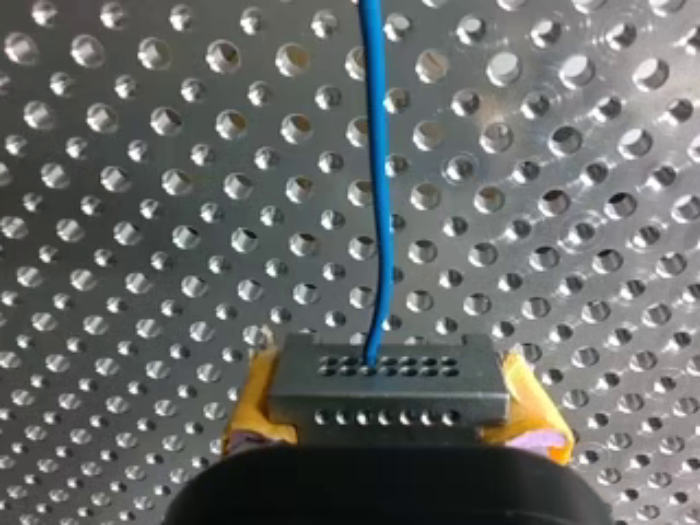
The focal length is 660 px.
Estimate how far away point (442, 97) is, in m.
0.191
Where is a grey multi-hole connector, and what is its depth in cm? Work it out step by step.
Pixel: (423, 399)
Opposite edges: (270, 390), (506, 390)
Span in pixels = 506 - 270 = 236 px
Real span ~ 4.1 cm
Depth = focal length * real span / span in pixels = 660 * 4.1 / 236 = 11.5 cm
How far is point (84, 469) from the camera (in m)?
0.295
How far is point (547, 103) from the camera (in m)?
0.190
